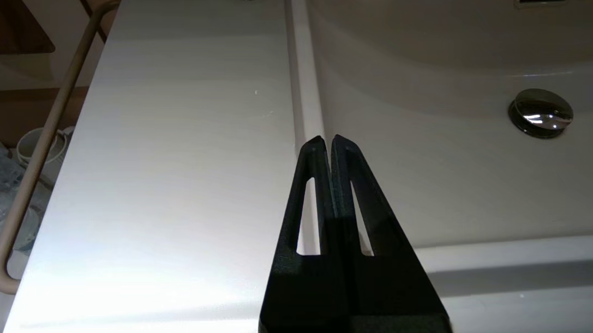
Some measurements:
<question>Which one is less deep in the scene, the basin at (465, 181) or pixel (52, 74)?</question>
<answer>The basin at (465, 181)</answer>
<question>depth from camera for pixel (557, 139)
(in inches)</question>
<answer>17.1 in</answer>
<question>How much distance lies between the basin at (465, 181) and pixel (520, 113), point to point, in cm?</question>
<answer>13.9 cm</answer>
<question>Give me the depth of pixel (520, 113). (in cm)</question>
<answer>45.1 cm</answer>
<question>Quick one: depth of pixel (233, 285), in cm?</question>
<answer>28.8 cm</answer>
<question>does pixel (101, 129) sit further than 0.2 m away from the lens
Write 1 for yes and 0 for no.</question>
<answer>1</answer>
